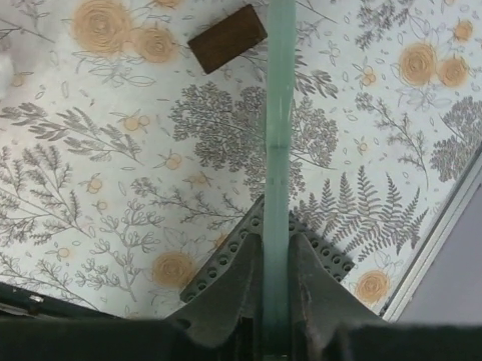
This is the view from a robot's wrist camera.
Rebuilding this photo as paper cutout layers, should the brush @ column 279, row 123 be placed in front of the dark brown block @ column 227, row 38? Yes
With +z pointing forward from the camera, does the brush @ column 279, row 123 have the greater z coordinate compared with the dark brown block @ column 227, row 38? No
